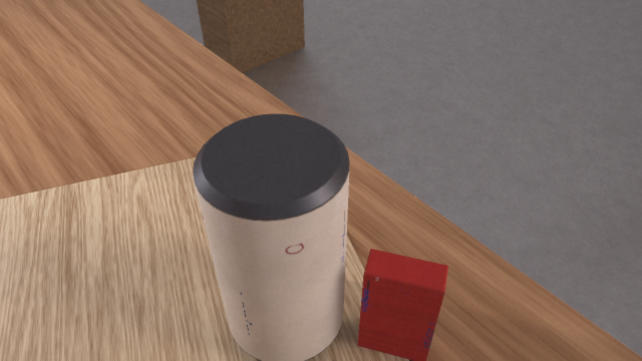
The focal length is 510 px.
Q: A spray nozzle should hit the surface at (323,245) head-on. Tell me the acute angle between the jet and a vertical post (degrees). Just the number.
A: 90
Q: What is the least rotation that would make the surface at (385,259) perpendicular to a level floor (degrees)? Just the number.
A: 90
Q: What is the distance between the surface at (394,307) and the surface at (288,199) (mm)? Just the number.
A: 90
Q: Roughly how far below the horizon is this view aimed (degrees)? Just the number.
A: 43
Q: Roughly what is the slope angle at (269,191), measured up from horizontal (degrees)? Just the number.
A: 0
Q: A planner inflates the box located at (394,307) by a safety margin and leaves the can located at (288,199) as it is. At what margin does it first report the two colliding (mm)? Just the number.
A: 11
